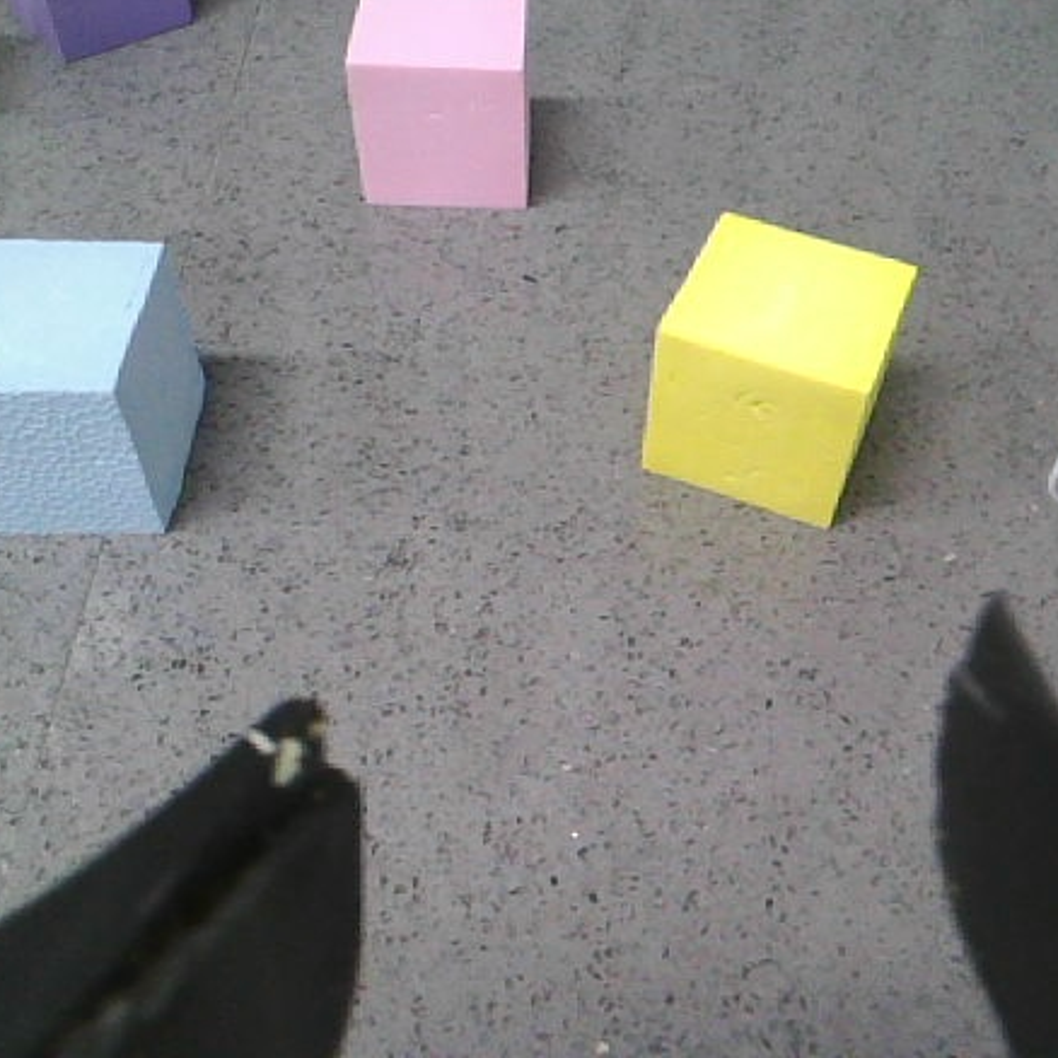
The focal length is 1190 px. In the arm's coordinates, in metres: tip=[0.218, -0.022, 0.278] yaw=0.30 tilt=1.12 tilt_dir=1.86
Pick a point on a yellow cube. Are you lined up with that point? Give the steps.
Yellow cube: pixel (776, 332)
Spot straight below the gripper: below the image
Error right in the image ≈ 0.043 m
Error up in the image ≈ 0.196 m
Image right, in the arm's axes = (cos(yaw), sin(yaw)) = (cos(0.30), sin(0.30)) = (0.955, 0.296)
Image up, in the arm's axes = (-sin(yaw), cos(yaw)) = (-0.296, 0.955)
Move = error right * image right + error up * image up = 0.043 * (0.955, 0.296) + 0.196 * (-0.296, 0.955) = (-0.017, 0.200) m
Goal = tip + move = (0.218, -0.022) + (-0.017, 0.200) = (0.201, 0.178) m
Length of the move = sqrt((-0.017)^2 + 0.200^2) = 0.201 m
Lined up (within 0.02 m)? 0.201 >= 0.02, so no
